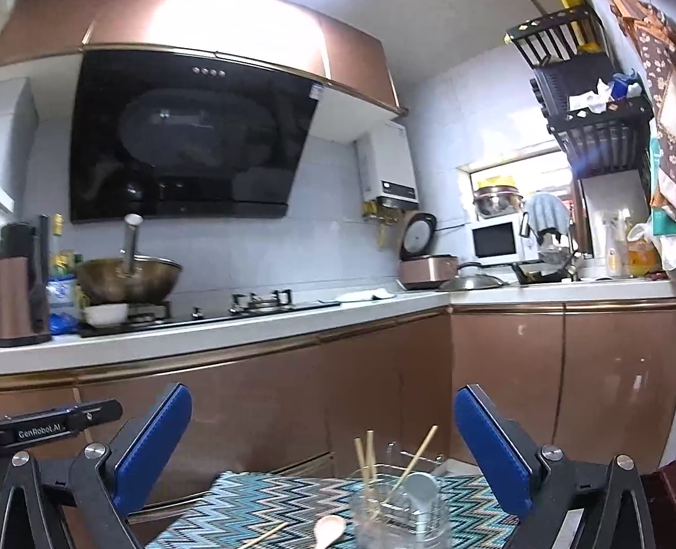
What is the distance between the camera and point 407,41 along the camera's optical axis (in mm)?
1358

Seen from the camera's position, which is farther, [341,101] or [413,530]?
[341,101]

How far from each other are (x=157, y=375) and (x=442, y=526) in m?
0.55

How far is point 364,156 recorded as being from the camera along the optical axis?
5.344 feet

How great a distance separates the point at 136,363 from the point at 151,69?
0.86m

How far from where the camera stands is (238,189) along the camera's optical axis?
3.656ft

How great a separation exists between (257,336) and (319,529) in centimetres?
41.2

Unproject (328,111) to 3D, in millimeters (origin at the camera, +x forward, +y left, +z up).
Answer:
(1261, 36, 737)

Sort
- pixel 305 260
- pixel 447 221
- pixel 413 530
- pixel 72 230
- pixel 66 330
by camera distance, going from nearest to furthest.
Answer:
1. pixel 413 530
2. pixel 66 330
3. pixel 72 230
4. pixel 305 260
5. pixel 447 221

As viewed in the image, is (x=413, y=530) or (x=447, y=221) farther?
(x=447, y=221)

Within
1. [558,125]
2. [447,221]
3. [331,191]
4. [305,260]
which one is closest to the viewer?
[558,125]

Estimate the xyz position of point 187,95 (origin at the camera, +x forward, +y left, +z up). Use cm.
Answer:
(77.7, 46.3, 57.8)

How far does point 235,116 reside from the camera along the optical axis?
2.973 feet

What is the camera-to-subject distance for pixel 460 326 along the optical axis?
1088mm

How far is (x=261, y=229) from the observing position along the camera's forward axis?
4.245 feet

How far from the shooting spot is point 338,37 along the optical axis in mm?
1137

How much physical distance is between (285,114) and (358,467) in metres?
1.22

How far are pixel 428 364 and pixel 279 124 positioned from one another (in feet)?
3.33

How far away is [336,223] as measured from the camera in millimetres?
1551

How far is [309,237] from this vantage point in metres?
1.44

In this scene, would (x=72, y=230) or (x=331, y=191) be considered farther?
(x=331, y=191)

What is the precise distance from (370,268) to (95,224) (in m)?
1.33

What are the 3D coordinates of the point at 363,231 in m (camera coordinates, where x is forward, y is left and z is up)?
(1.656, -0.139, 0.230)
